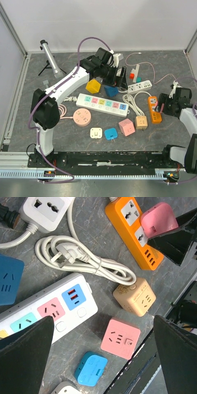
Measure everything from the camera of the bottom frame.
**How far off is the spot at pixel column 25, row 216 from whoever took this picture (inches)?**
Roughly 9.3 inches.

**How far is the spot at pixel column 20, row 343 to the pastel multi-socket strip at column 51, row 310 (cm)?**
~18.6 centimetres

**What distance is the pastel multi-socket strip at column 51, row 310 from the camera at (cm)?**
Estimated at 27.4 centimetres.

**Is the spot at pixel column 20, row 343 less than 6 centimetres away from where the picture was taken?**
no

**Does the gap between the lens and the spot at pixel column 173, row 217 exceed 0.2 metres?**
yes

